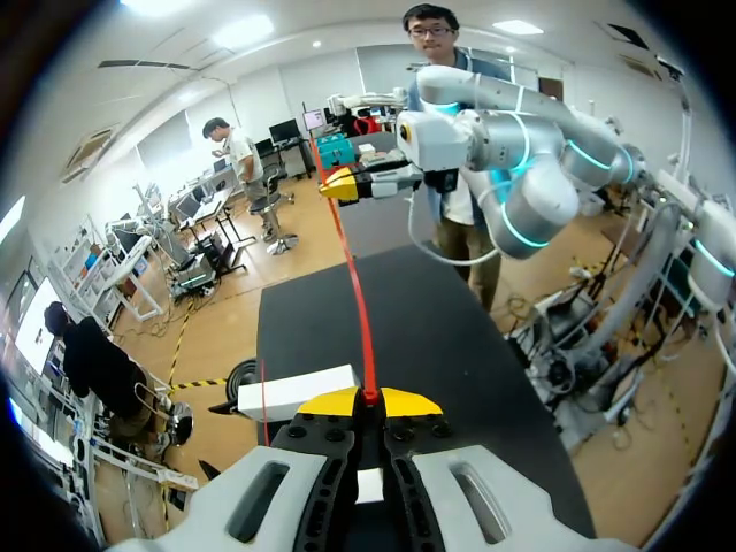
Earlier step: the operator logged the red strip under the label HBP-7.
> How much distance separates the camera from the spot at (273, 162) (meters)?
3.94 m
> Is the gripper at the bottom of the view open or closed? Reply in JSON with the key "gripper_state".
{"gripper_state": "closed"}
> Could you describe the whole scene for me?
This is a bright robotics lab with a dark table in the middle and robot arms with glowing rings on the right. A red strip stretches between two yellow-tipped grippers above the table. Three people are around the room, along with desks, monitors and other equipment.
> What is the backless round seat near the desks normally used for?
It is normally used for sitting on while working.
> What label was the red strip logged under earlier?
The red strip was logged under the label HBP-7.
